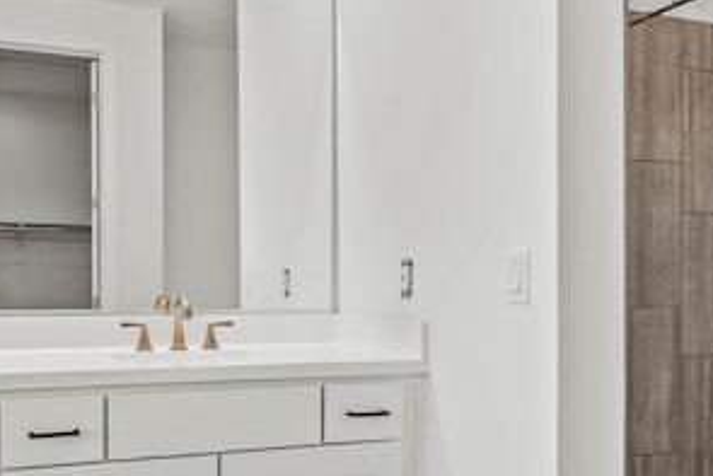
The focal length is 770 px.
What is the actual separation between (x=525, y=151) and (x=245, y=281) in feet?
3.43

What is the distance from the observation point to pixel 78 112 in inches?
86.7

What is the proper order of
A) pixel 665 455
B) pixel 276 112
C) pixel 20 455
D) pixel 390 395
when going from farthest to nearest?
pixel 665 455
pixel 276 112
pixel 390 395
pixel 20 455

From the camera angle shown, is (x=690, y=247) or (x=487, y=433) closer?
(x=487, y=433)

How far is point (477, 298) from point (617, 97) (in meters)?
0.51

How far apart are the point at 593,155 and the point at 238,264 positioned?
1155 millimetres

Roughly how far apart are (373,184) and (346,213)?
19cm

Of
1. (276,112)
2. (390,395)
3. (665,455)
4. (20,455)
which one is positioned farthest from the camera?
(665,455)

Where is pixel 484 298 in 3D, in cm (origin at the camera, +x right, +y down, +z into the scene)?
(28, 14, 179)

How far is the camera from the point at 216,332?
92.1 inches

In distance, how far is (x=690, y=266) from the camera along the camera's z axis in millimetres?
3163

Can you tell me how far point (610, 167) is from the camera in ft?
5.43

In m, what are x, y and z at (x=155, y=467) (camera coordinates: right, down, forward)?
(-0.45, 0.52, 1.64)

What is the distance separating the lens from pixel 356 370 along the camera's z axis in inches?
74.6

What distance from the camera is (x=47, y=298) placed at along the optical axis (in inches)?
83.0

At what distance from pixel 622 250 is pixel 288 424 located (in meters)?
0.82

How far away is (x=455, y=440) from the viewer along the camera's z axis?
1.86 m

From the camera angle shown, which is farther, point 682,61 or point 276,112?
point 682,61

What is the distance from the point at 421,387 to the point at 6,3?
5.18 ft

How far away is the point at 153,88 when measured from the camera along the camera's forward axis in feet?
7.60

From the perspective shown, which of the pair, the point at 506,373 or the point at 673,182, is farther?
the point at 673,182

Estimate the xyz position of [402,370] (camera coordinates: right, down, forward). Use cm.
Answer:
(11, 34, 196)

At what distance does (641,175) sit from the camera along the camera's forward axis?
308cm
